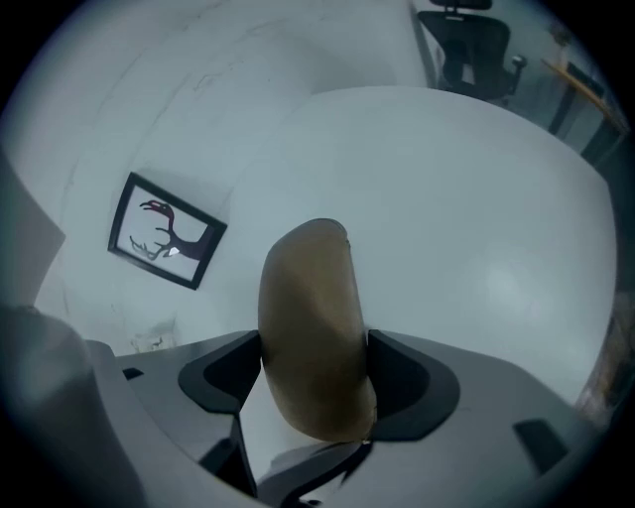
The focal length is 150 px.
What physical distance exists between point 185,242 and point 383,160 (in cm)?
33.8

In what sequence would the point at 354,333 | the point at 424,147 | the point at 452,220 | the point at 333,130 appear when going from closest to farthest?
the point at 354,333 → the point at 452,220 → the point at 424,147 → the point at 333,130

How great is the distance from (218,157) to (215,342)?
32.2cm

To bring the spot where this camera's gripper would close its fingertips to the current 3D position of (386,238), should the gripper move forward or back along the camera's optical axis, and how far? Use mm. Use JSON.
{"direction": "forward", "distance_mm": 28}

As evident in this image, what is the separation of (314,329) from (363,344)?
0.109 feet

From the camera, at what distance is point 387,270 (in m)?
0.13

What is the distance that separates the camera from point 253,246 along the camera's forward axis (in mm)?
211

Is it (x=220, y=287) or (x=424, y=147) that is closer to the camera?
(x=424, y=147)

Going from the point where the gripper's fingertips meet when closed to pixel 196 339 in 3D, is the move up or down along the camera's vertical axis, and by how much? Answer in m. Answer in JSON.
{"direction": "down", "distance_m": 0.118}

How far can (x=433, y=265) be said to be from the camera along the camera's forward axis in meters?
0.11

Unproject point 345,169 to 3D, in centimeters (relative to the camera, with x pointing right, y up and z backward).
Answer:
(3.8, 11.1, -17.2)

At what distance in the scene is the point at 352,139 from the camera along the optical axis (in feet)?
0.58

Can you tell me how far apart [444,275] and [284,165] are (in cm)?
26.6

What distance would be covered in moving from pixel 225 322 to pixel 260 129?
37.7cm

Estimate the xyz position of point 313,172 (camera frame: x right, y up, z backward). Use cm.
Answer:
(-0.4, 12.0, -19.6)

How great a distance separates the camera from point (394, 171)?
142mm

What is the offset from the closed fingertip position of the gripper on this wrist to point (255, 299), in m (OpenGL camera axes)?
(-0.073, -0.003, -0.082)

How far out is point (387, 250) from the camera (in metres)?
0.13

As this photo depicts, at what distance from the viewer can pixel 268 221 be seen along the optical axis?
21.0cm

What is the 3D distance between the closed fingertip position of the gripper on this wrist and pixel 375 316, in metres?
0.06

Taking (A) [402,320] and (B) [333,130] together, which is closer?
(A) [402,320]

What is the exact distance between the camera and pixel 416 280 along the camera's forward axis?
0.11 m

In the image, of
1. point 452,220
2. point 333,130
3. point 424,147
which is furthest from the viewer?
point 333,130

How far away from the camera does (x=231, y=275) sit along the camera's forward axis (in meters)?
0.22

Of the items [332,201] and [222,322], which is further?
[222,322]

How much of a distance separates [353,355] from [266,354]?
51 mm

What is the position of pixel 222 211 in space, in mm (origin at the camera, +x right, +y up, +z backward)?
(-194, 94, -277)
